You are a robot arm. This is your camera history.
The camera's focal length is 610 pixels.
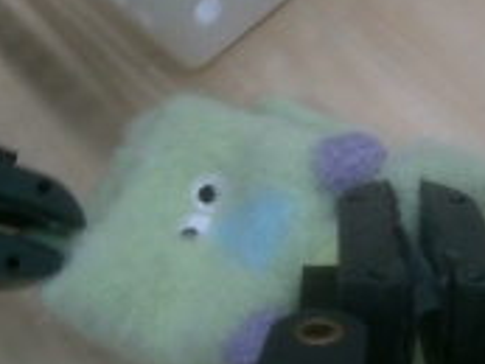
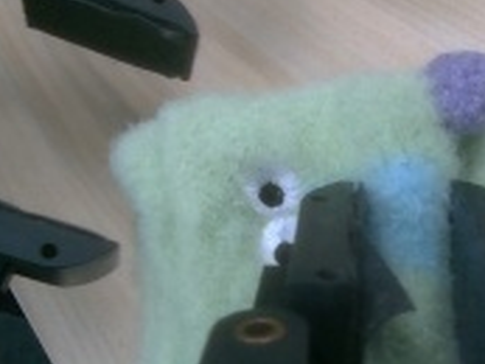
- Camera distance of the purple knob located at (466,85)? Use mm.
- 111 mm
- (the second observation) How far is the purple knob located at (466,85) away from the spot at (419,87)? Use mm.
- 9 mm
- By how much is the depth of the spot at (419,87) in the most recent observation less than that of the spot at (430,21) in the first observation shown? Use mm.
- 74 mm
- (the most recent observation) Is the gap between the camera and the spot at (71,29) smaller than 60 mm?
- nope
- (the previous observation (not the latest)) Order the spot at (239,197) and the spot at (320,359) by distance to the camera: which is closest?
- the spot at (320,359)
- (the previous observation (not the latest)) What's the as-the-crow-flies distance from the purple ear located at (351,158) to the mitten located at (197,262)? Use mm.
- 35 mm
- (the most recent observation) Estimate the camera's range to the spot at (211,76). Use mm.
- 195 mm
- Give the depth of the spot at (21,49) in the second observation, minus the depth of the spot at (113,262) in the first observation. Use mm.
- 126 mm
